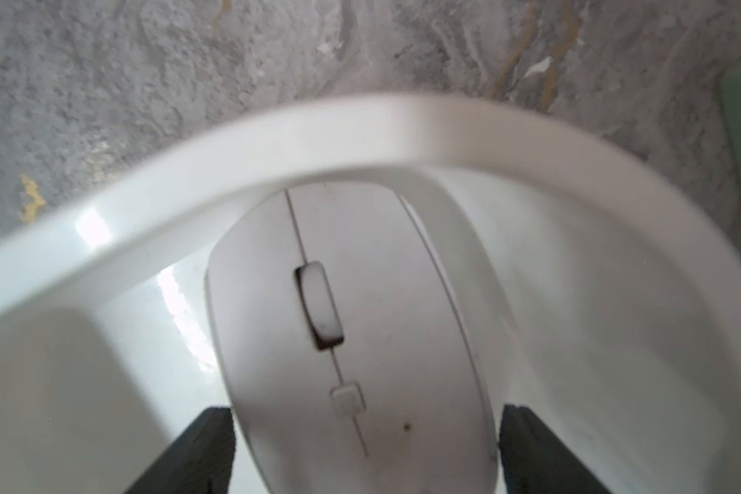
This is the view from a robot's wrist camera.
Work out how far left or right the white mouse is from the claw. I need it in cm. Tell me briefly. Just about 1.1 cm to the left.
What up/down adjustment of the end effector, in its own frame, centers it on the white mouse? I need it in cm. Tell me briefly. 2.2 cm up in the wrist view.
